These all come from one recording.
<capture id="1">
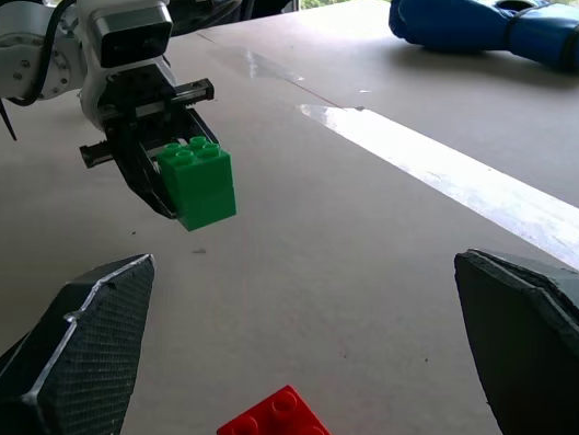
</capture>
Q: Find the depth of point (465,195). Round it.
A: Estimated at 0.31 m.
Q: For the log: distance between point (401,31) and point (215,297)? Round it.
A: My estimate is 0.49 m.
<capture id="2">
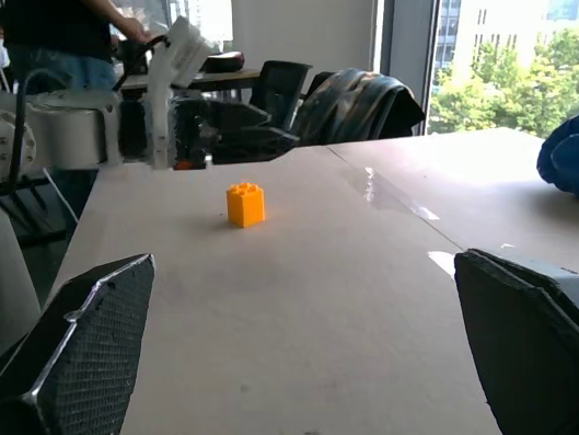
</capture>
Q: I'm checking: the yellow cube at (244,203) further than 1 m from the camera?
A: no
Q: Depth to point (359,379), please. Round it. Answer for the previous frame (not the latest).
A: The camera is 0.20 m from point (359,379).
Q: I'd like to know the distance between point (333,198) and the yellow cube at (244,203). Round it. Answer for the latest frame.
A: It comes to 0.13 m.
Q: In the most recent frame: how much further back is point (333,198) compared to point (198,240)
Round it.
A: It's 0.10 m farther away.
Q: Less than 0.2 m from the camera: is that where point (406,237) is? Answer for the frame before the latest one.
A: no
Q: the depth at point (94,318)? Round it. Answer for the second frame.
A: Roughly 0.07 m.
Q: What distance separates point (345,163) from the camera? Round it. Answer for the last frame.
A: Roughly 0.68 m from the viewpoint.
